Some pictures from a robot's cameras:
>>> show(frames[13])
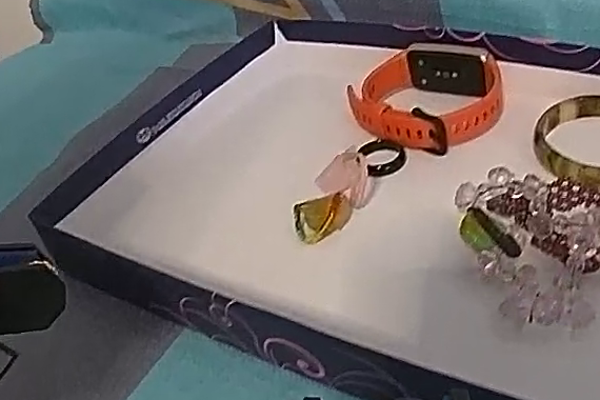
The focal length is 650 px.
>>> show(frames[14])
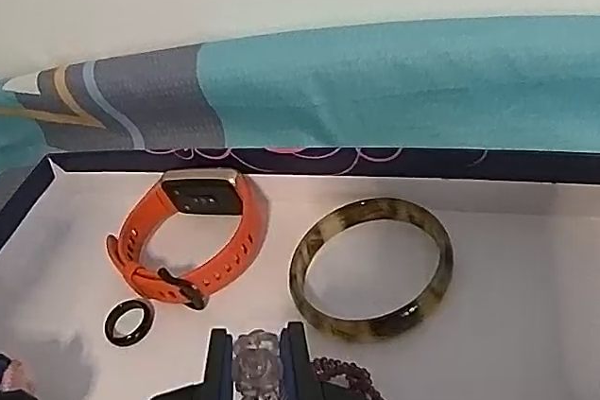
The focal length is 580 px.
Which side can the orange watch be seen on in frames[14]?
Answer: left
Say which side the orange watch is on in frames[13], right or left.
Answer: right
